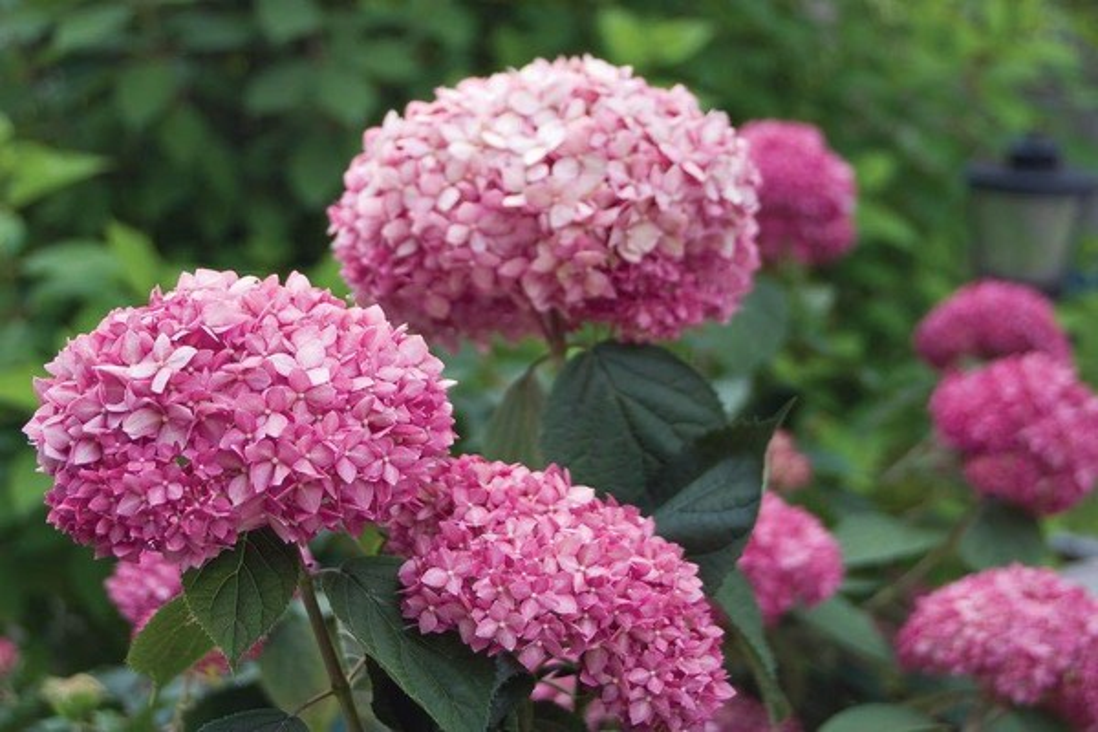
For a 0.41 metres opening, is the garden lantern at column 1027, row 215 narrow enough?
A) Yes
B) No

A

